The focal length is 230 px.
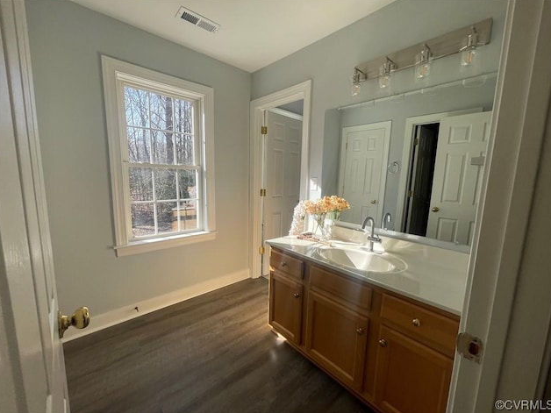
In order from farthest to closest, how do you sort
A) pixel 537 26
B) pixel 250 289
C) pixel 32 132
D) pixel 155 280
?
pixel 250 289 → pixel 155 280 → pixel 32 132 → pixel 537 26

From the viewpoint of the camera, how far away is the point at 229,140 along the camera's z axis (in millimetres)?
2642

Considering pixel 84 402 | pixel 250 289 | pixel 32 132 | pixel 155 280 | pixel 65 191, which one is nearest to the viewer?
pixel 32 132

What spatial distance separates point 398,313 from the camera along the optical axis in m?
1.16

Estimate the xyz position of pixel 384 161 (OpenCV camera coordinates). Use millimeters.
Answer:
(807, -330, 1724)

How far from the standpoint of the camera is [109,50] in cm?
183

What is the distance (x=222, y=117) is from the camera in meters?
2.56

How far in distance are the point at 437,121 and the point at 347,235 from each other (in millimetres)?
1000

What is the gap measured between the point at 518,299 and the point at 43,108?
8.24ft

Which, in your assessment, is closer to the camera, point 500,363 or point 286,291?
point 500,363

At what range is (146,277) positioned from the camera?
2.23m

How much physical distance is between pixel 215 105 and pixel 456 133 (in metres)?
2.14

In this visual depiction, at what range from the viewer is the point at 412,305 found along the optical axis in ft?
3.63

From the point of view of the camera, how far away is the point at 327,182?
2.08 m

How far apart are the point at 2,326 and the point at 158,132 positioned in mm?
2265

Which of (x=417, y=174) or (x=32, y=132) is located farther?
(x=417, y=174)

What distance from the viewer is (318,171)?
83.0 inches

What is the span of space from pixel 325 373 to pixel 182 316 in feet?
4.53

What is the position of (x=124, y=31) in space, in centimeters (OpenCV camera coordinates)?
(-122, -141, 188)

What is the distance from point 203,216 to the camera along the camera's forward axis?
8.54 ft

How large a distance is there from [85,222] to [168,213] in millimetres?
670

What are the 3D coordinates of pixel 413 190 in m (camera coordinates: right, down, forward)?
(0.95, -0.11, 1.59)

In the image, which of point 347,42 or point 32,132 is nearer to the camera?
point 32,132
